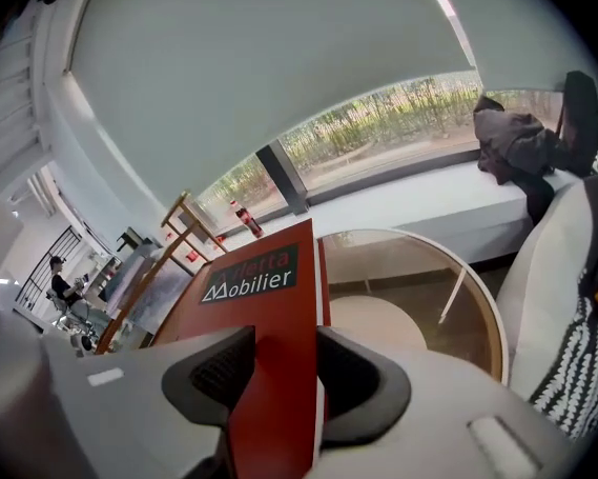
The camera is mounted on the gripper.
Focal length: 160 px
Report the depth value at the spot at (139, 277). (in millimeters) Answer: Depth: 407 mm.
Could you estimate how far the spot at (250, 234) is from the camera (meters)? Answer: Close to 0.967 m.
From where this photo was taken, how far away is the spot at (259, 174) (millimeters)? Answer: It's about 863 mm away.
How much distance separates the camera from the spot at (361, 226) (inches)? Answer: Maybe 20.6 in.
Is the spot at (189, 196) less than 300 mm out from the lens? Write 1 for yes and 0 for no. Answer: 0
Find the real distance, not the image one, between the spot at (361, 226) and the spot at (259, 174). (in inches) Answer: Best guess: 25.4 in.
